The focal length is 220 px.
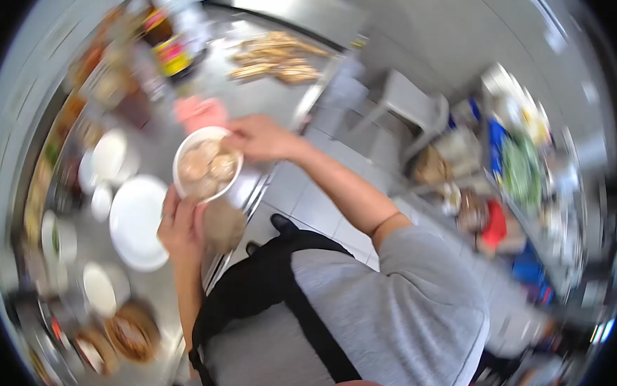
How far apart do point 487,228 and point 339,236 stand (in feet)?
3.575

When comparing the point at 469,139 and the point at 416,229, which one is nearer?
the point at 416,229

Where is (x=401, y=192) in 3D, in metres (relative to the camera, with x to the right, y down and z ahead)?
(0.631, -0.006, 1.376)

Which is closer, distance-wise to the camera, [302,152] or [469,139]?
[302,152]

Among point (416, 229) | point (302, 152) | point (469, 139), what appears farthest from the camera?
point (469, 139)

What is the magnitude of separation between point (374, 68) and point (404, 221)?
109.0 cm

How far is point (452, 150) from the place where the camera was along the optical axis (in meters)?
1.164

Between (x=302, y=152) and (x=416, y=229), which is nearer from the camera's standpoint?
(x=416, y=229)

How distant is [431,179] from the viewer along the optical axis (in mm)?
1189

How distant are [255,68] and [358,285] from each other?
50.8 centimetres

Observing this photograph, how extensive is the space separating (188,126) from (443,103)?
1.320 metres

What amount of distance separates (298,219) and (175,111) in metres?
1.013

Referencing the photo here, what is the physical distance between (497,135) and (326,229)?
1.127m

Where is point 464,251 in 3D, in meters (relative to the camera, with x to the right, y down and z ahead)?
(1.348, 0.503, 1.459)

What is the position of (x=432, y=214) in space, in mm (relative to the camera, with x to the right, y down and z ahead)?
(868, 148, 1337)

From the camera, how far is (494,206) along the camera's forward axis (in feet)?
3.439

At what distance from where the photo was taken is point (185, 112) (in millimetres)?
401

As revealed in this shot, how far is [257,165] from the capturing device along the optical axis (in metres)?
0.440

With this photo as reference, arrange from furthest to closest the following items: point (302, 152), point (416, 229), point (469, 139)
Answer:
point (469, 139) → point (302, 152) → point (416, 229)

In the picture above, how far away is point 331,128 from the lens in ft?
4.729

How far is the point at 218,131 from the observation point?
0.292 meters

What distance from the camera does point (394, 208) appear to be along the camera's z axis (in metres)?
0.333

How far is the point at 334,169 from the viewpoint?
30.1 centimetres
